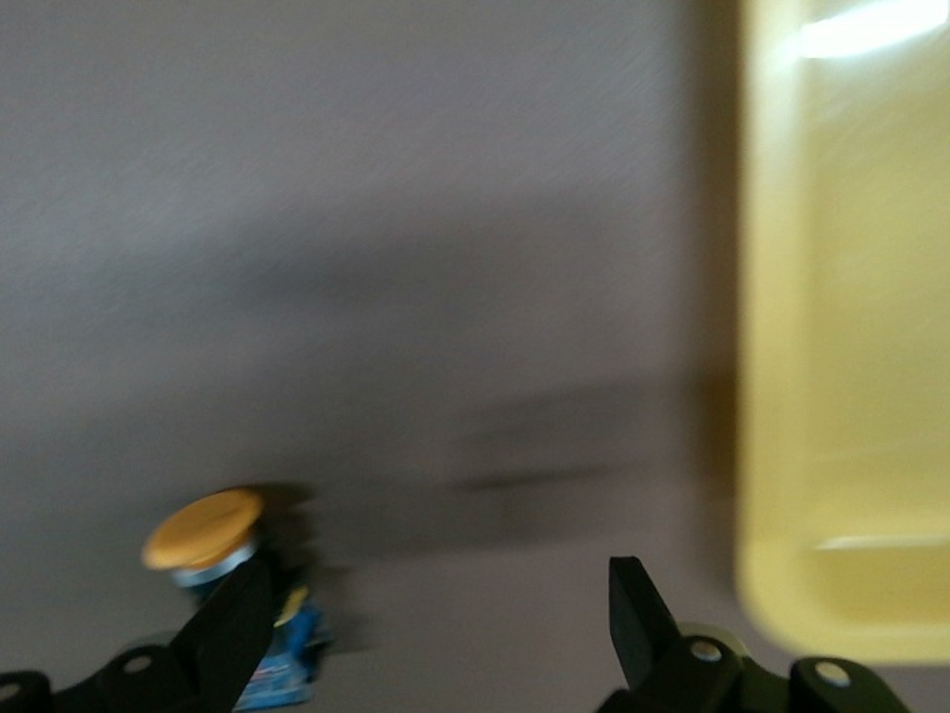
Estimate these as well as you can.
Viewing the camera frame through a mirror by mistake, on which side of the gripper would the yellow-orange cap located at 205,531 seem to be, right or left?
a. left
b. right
b
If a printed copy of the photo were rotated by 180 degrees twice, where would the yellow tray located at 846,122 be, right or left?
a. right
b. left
a
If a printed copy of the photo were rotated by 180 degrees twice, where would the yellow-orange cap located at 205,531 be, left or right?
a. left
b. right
a
